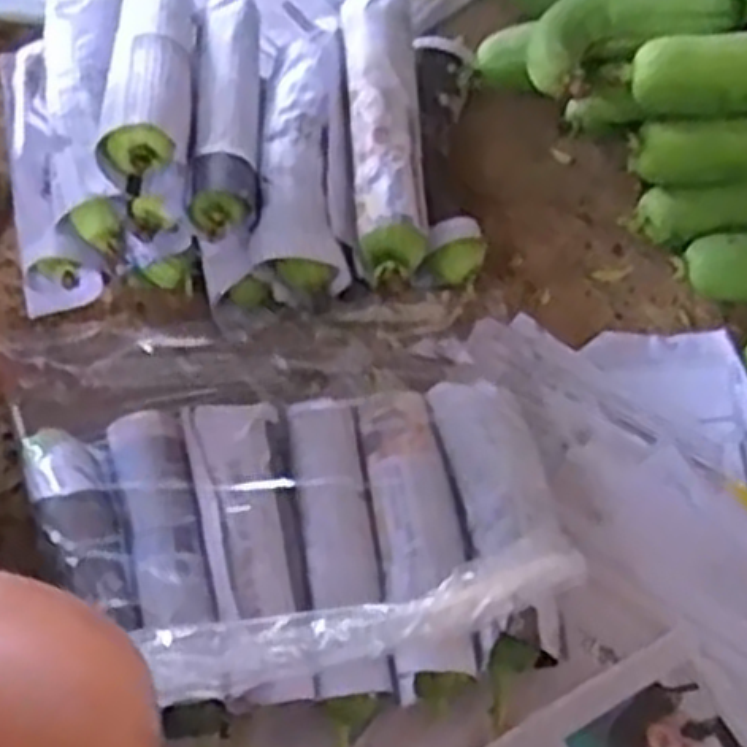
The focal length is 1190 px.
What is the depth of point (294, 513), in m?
0.732
